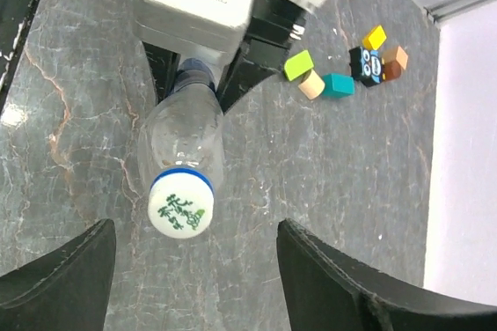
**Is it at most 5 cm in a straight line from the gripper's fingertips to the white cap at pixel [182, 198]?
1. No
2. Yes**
2. Yes

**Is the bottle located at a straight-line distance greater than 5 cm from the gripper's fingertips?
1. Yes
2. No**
1. Yes

